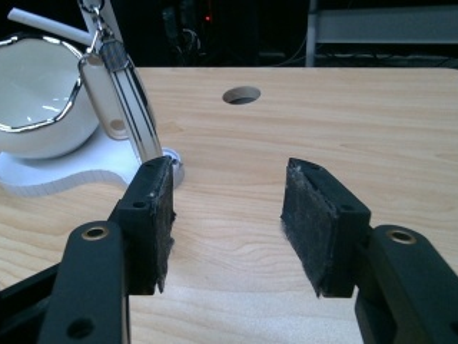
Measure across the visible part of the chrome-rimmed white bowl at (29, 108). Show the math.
Physical span ≈ 12.4 cm
Opposite edges: (11, 37), (42, 158)
Span in pixels = sqrt((42 - 11)^2 + (158 - 37)^2) = 125 px
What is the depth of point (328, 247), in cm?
7.9
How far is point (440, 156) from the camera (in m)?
0.26
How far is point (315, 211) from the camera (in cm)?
8.6
